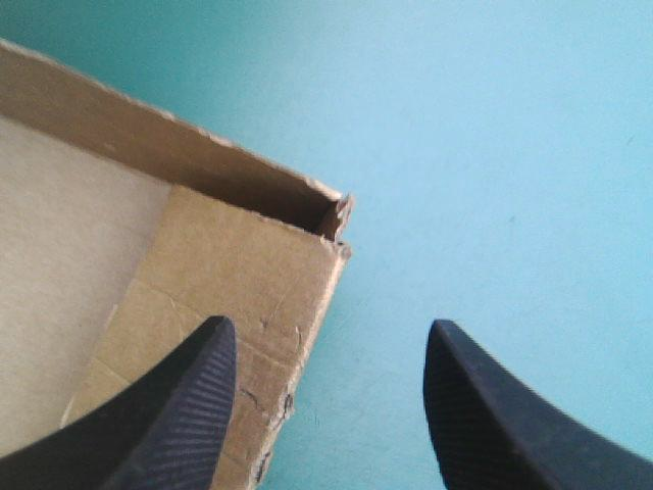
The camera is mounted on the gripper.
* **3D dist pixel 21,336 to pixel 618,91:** 361 mm.
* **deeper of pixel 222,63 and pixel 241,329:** Pixel 222,63.
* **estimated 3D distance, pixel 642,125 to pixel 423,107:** 136 mm.
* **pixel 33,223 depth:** 258 mm.
